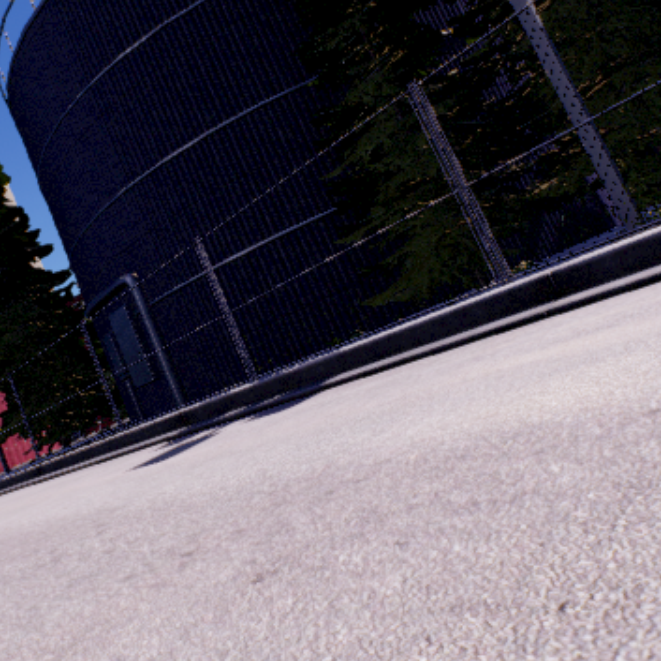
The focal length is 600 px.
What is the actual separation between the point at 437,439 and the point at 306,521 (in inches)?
25.3

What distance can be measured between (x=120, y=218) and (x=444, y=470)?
15618 millimetres

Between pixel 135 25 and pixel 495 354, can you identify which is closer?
pixel 495 354

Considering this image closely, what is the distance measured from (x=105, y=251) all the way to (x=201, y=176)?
13.7 ft

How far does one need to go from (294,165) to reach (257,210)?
1.39 metres

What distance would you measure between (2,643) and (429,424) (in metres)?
1.75

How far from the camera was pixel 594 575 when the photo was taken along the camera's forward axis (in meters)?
1.05

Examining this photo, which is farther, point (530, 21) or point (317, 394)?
point (530, 21)

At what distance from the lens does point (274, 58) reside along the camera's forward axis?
1418 centimetres

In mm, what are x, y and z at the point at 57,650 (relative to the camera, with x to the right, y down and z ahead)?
(-748, 866, 1576)

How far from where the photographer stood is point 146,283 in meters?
15.8

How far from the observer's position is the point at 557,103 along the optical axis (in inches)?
465

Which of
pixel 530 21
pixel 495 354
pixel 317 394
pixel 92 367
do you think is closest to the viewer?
pixel 495 354

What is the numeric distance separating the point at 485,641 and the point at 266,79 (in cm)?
1487

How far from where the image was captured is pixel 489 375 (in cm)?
320

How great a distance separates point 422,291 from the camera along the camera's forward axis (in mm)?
11519

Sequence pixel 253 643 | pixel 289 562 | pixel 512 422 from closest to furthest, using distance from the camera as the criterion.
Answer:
pixel 253 643 < pixel 289 562 < pixel 512 422

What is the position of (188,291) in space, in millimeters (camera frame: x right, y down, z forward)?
(-3763, -1065, 15153)

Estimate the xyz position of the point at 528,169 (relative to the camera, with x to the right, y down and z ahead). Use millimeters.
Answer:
(3795, -3252, 12569)

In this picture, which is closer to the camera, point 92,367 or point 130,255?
point 130,255

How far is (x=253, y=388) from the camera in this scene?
7.02 meters

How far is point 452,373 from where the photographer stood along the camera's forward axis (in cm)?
376

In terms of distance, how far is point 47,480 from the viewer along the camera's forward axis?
997cm
